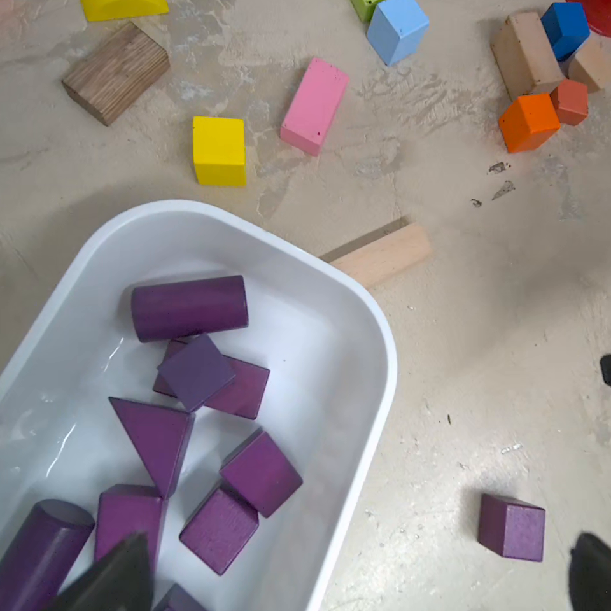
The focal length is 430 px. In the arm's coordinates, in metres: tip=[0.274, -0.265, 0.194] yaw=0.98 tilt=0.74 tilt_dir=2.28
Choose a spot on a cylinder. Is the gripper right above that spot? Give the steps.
Cylinder: at (181, 309)
Going straight down, the gripper lands at: (296, 472)
Offset right in the picture ≈ -0.065 m
Offset up in the picture ≈ 0.081 m
Picture right, in the arm's axes = (cos(yaw), sin(yaw)) = (cos(0.98), sin(0.98)) = (0.557, 0.830)
Picture up, in the arm's axes = (-sin(yaw), cos(yaw)) = (-0.830, 0.557)
Move = offset right · picture right + offset up · picture up = -0.065 · (0.557, 0.830) + 0.081 · (-0.830, 0.557) = (-0.103, -0.009) m
New position = tip + move = (0.274, -0.265) + (-0.103, -0.009) = (0.171, -0.274) m
Distance to move = √((-0.103)² + (-0.009)²) = 0.103 m
Lined up (within 0.02 m)? 0.103 ≥ 0.02, so no
